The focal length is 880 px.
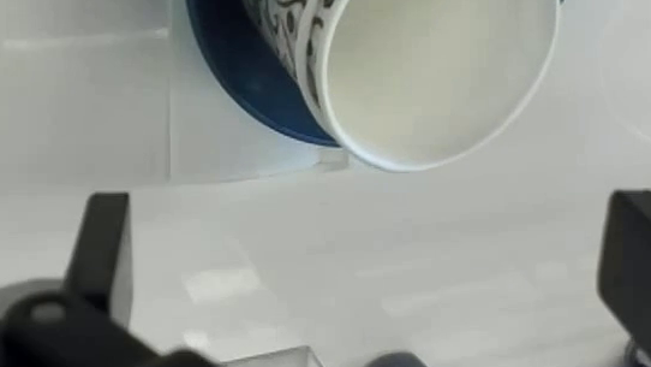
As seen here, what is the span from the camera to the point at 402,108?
297 mm

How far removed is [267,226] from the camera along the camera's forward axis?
0.463 m

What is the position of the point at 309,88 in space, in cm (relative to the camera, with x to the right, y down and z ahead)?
(-0.5, -2.9, 27.3)

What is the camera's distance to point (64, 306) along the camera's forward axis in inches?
4.51

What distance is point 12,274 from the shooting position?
1.341 feet

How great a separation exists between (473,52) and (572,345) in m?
0.389

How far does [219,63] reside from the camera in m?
0.332

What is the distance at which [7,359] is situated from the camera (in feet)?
0.359

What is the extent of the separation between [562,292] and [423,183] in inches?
6.33

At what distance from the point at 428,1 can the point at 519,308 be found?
346 mm

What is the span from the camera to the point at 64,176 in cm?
39.5

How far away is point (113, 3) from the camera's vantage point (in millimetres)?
362

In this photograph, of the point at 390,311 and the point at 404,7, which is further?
the point at 390,311

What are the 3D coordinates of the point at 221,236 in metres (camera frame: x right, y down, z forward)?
(-0.054, 0.027, 0.454)

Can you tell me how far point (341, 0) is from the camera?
25.4 centimetres

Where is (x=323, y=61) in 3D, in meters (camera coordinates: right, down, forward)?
(-0.001, -0.036, 0.262)

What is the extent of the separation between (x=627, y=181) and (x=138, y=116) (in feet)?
1.051

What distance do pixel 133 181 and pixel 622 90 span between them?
28.8 centimetres

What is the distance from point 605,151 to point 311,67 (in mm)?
329
